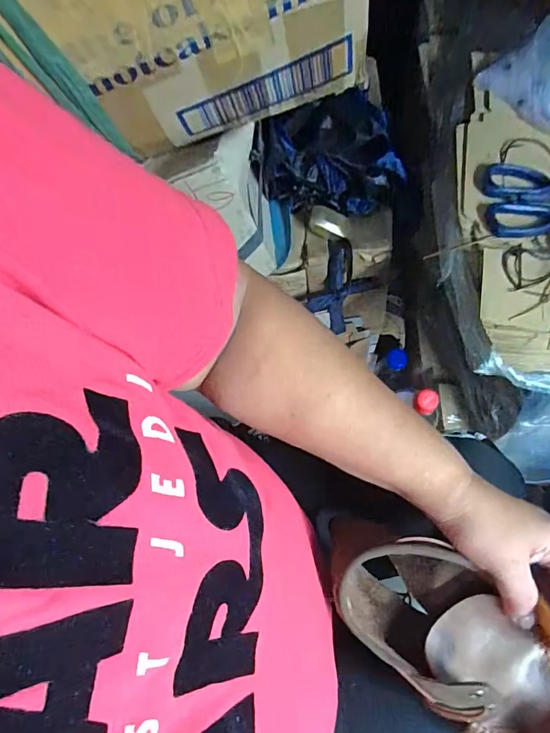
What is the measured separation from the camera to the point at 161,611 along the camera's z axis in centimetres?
14.1

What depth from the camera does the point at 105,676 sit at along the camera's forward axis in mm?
125

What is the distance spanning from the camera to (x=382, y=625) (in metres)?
0.300

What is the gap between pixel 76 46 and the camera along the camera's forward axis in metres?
0.389

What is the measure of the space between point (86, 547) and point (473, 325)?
42.6 centimetres

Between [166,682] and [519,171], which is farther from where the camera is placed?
[519,171]

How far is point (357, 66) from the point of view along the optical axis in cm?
46.2

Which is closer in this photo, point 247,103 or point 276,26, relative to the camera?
point 276,26

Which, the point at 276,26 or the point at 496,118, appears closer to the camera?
the point at 276,26

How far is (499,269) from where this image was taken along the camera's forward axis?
457 mm

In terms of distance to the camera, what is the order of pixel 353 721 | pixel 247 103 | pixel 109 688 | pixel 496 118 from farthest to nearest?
1. pixel 496 118
2. pixel 247 103
3. pixel 353 721
4. pixel 109 688

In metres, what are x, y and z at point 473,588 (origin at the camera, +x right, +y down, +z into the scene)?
(0.148, 0.167, 0.283)

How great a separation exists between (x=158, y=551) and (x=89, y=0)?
37.0 cm

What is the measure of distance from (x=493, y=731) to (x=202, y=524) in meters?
0.288

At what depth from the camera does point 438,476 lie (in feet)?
0.900

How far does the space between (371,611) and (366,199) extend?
48.7cm

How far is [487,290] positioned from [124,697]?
45.3 centimetres

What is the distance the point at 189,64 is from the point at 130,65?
4.5 cm

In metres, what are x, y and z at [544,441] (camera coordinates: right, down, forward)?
(0.367, 0.111, 0.561)

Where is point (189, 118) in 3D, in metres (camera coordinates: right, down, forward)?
(-0.074, -0.204, 0.469)

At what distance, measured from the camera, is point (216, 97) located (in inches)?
17.83

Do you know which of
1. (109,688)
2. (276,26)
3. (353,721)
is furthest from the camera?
(276,26)

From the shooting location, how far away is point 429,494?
28.1 centimetres
